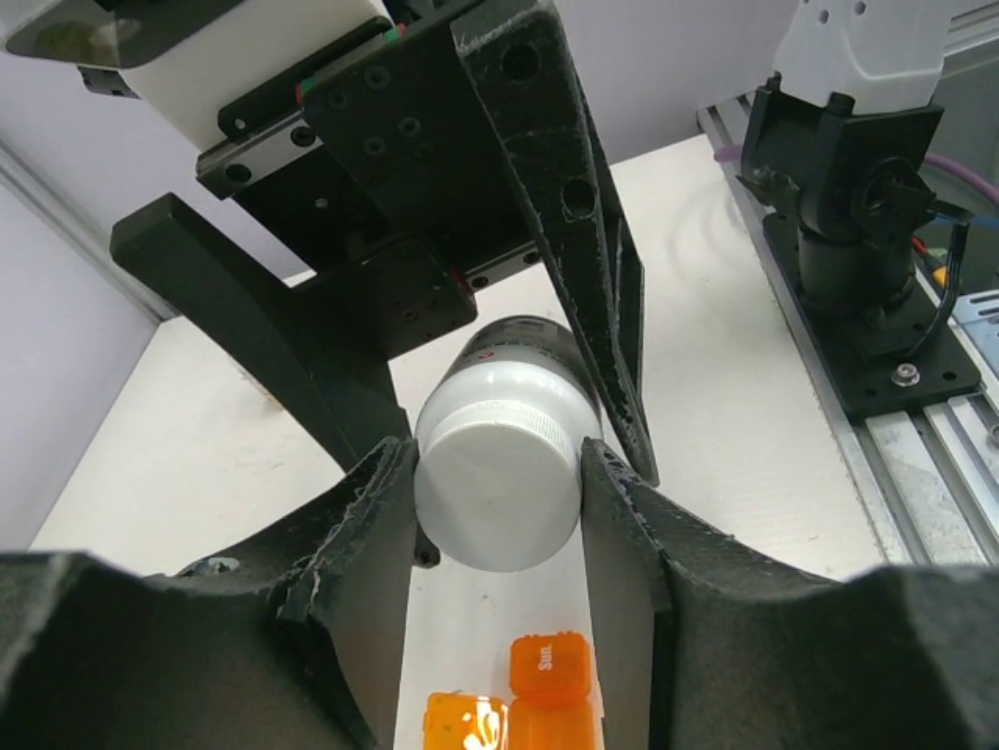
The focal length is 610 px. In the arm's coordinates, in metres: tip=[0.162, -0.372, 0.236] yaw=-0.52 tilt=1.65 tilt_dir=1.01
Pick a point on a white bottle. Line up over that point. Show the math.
White bottle: pixel (508, 417)
Where the gripper would land: (500, 455)
Error right in the picture ≈ 0.009 m
Error up in the picture ≈ -0.003 m
Picture right, in the arm's axes = (cos(yaw), sin(yaw)) = (cos(-0.52), sin(-0.52)) = (0.868, -0.497)
Picture up, in the arm's axes = (-sin(yaw), cos(yaw)) = (0.497, 0.868)
Move = error right · picture right + error up · picture up = 0.009 · (0.868, -0.497) + (-0.003) · (0.497, 0.868) = (0.006, -0.007) m
Goal = tip + move = (0.162, -0.372) + (0.006, -0.007) = (0.168, -0.379) m
Length of the move = √(0.006² + (-0.007)²) = 0.009 m
Lined up to begin with (within 0.02 m)? 0.009 < 0.02, so yes
